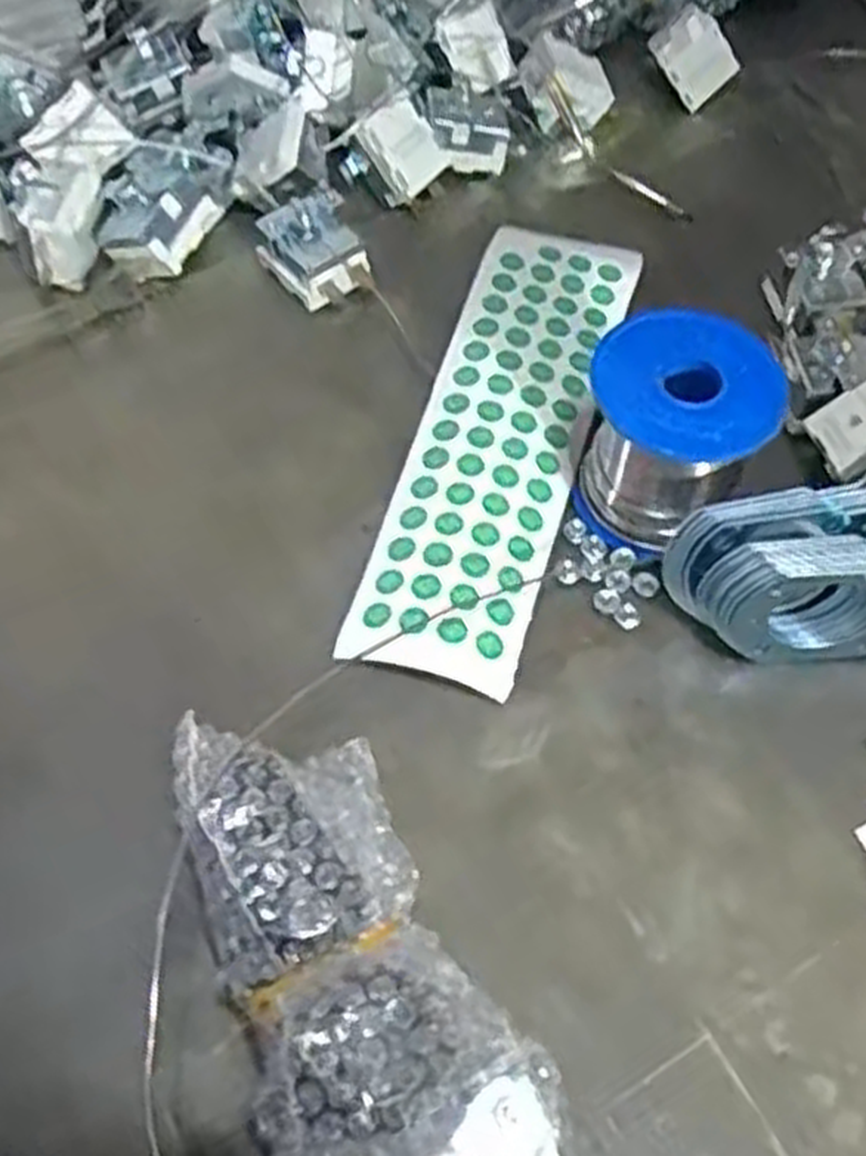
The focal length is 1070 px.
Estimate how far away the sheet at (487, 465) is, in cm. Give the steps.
Edges: (559, 234), (421, 674)
Physical size ≈ 16.8 cm
Apparent size = sqrt((559 - 421)^2 + (674 - 234)^2) = 461 px
Distance from the camera = focal length * physical size / apparent size = 1070 * 16.8 / 461 = 39.0 cm
